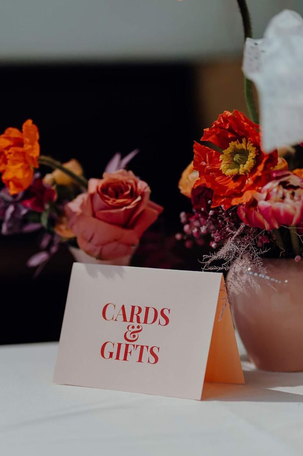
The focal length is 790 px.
Question: What's the camera's distance to the point at (274, 117)? Use cm.
Answer: 62.9 cm

Question: Quick sanity check: the cards and gifts sign at pixel (147, 331) more than 40 cm out from the camera?
Answer: yes

Question: Is it more than 36 cm from the camera to the pink ceramic vase at pixel (94, 261)?
Answer: yes

